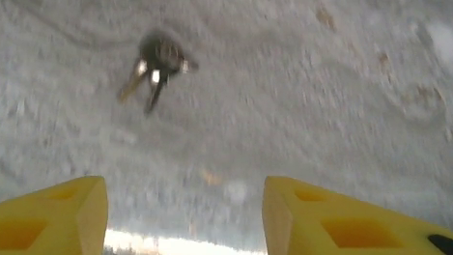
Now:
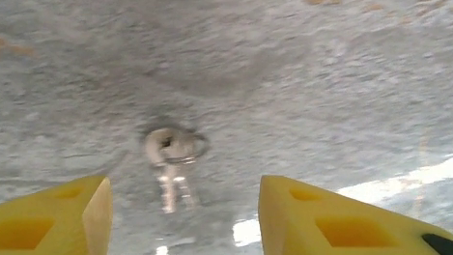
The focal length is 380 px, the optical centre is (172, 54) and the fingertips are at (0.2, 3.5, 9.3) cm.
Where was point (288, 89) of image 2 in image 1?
[270, 67]
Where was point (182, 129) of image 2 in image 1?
[183, 50]
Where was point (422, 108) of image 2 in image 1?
[338, 134]
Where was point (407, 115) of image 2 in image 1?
[327, 132]
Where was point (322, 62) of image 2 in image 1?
[300, 63]
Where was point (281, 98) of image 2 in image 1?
[262, 70]
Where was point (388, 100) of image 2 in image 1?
[322, 116]
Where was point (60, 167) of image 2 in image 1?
[74, 21]
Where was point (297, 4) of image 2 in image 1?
[310, 13]
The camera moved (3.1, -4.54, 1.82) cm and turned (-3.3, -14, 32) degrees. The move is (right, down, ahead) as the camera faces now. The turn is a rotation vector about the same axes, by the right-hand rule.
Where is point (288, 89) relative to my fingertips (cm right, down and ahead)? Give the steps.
In image 1: (270, 67)
Lens distortion: small
Corrected for the turn = (270, 67) rotated by (3.3, 14, -32) degrees = (358, -40)
Parallax in y = -40 − 89 = -129 px
Pixels from centre = -40 − 54 = -94 px
Depth = (focal length × move down − pixels from centre × move ahead) ÷ parallax = (380 × (-4.54) − (-94) × 1.82) ÷ (-129) = (-1725.2 − (-171.08)) ÷ (-129) = -1554.12 ÷ (-129) = 12.0 cm
Right of the camera = (x − centre x) × depth ÷ focal length = (288 − 172) × 12.0 ÷ 380 = 3.7 cm
Down from the camera = (y − centre y) × depth ÷ focal length = (89 − 54) × 12.0 ÷ 380 = 1.1 cm
From the fingertips = (right, down, depth) − fingertips = (3.7, 1.1, 12.0) − (0.2, 3.5, 9.3) = (3.5, -2.4, 2.7) cm
Would the fingertips close on that exact spot? no
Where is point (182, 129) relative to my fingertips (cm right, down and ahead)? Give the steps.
In image 1: (183, 50)
Lens distortion: small
Corrected for the turn = (183, 50) rotated by (3.3, 14, -32) degrees = (264, -3)
Parallax in y = -3 − 129 = -132 px
Pixels from centre = -3 − 54 = -57 px
Depth = (focal length × move down − pixels from centre × move ahead) ÷ parallax = (380 × (-4.54) − (-57) × 1.82) ÷ (-132) = (-1725.2 − (-103.74)) ÷ (-132) = -1621.46 ÷ (-132) = 12.3 cm
Right of the camera = (x − centre x) × depth ÷ focal length = (182 − 172) × 12.3 ÷ 380 = 0.3 cm
Down from the camera = (y − centre y) × depth ÷ focal length = (129 − 54) × 12.3 ÷ 380 = 2.4 cm
From the fingertips = (right, down, depth) − fingertips = (0.3, 2.4, 12.3) − (0.2, 3.5, 9.3) = (0.1, -1.1, 3.0) cm
Would the fingertips close on that exact spot? no
